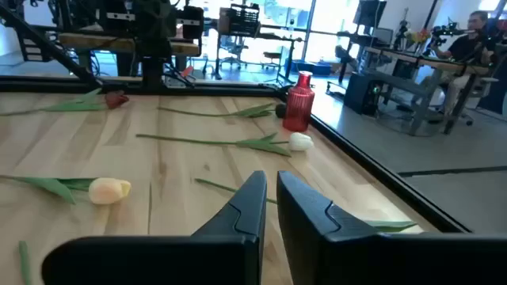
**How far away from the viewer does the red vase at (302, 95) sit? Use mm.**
543 millimetres.

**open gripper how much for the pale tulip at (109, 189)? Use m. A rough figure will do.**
0.03 metres.

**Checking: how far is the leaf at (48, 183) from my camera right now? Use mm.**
313 millimetres.

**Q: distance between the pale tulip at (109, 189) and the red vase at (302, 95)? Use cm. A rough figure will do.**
40 centimetres.

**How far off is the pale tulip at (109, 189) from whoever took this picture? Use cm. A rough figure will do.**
29 centimetres.

